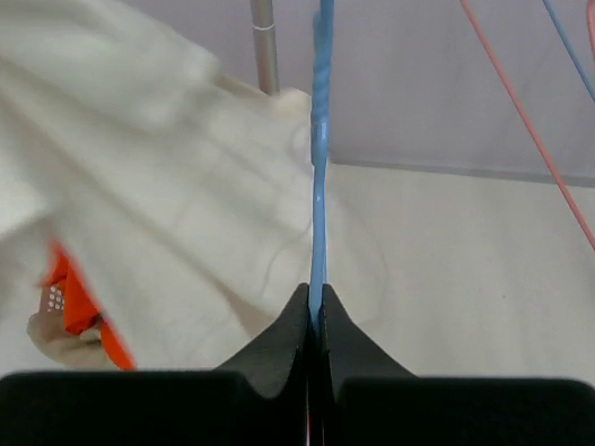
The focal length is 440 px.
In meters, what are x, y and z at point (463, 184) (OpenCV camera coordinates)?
(0.290, -0.067, 0.759)

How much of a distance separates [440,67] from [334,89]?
0.163 m

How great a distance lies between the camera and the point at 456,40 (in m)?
0.594

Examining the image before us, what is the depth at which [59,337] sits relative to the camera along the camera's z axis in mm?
584

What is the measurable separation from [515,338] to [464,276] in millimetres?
114

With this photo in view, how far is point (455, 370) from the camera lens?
0.584m

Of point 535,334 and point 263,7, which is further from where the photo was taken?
point 535,334

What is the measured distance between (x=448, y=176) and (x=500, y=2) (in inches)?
11.78

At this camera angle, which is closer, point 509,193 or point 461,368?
point 461,368

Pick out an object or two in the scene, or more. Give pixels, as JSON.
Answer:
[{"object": "blue hanger", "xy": [320, 169]}]

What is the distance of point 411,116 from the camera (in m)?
0.716

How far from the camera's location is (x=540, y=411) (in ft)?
0.103

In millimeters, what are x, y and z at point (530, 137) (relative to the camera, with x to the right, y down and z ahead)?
(382, -141, 707)

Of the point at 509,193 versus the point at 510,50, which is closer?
the point at 510,50

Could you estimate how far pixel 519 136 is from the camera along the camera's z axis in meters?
0.709

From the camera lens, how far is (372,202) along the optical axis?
2.477 ft

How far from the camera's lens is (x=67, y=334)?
587 millimetres

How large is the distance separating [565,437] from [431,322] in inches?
24.98
